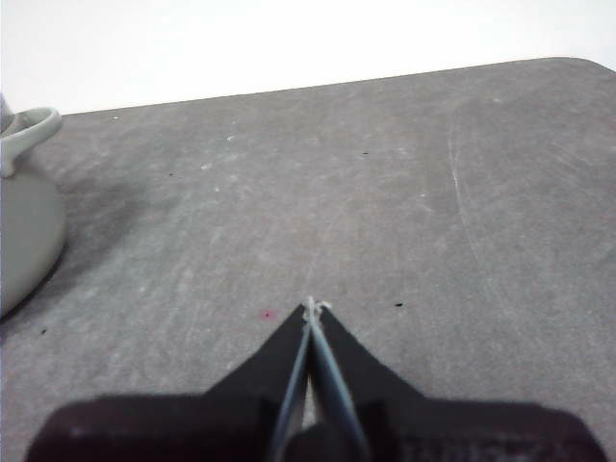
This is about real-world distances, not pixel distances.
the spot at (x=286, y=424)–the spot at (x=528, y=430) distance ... 47 millimetres
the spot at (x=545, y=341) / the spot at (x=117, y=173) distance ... 468 millimetres
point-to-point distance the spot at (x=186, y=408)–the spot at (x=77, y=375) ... 260 millimetres
